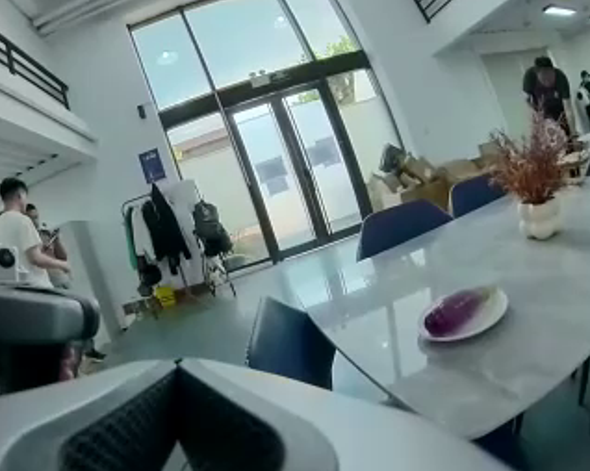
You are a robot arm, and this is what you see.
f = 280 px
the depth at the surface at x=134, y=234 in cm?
296
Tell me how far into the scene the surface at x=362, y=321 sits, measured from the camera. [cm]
57
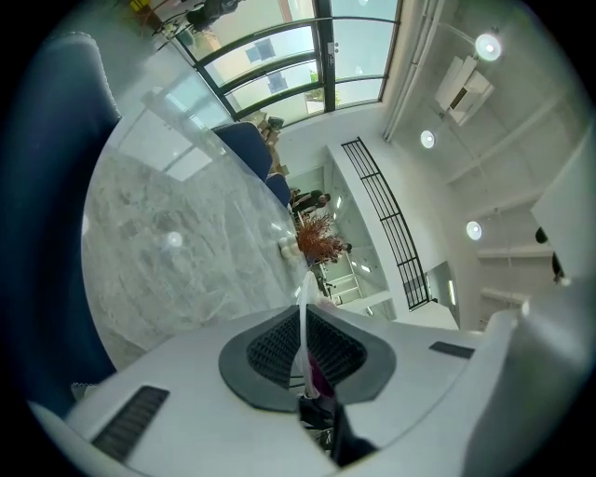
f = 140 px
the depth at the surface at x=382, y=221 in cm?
401
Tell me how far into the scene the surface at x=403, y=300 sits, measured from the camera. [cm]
353
